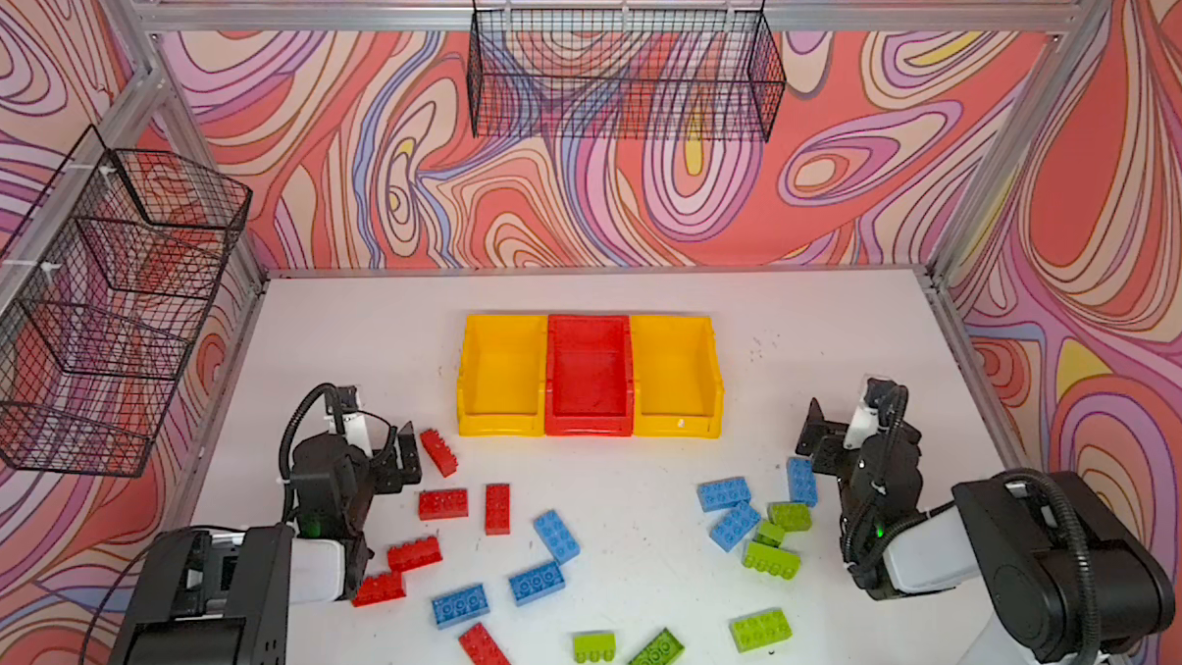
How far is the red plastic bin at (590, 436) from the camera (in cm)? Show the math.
Real size: about 12.0 cm
Opposite edges: (546, 435), (633, 436)
Size in the image = sqrt((633 - 546)^2 + (436 - 435)^2) = 87 px
Focal length: about 720 px
Distance from the camera = focal length * real size / size in the image = 720 * 12.0 / 87 = 99.3 cm
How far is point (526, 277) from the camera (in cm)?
129.0
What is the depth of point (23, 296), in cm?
69.0
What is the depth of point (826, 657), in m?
0.840
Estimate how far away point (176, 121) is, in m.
1.026
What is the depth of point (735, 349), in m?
1.156
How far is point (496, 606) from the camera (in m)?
0.875
